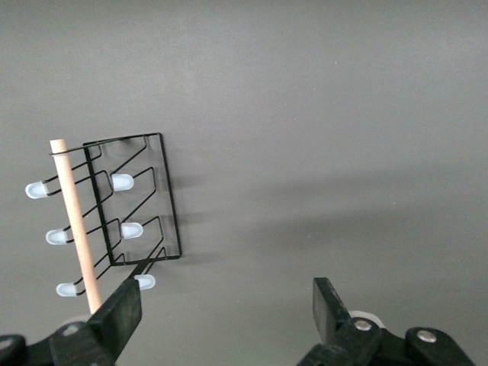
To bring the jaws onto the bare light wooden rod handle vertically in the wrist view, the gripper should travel 3.7 inches up.
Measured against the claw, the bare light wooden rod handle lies left.
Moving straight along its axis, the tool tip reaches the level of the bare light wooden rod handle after 6.6 inches.
